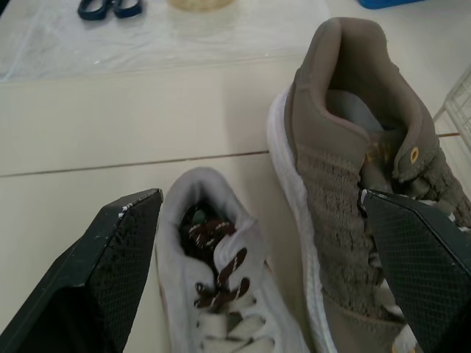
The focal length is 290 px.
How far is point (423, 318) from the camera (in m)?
0.07
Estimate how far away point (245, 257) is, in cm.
14.6
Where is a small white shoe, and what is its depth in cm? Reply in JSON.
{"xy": [226, 308], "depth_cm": 14.3}
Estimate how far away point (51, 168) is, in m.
0.24
